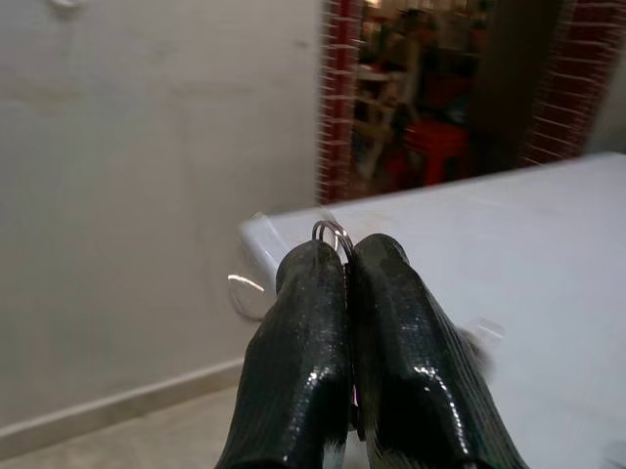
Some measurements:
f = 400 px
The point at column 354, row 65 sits 853mm from the camera.
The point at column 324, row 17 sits 812mm from the camera.
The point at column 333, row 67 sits 845mm from the camera.
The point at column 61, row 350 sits 859mm from the camera.
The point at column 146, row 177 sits 815mm from the camera.
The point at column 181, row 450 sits 920mm from the camera.
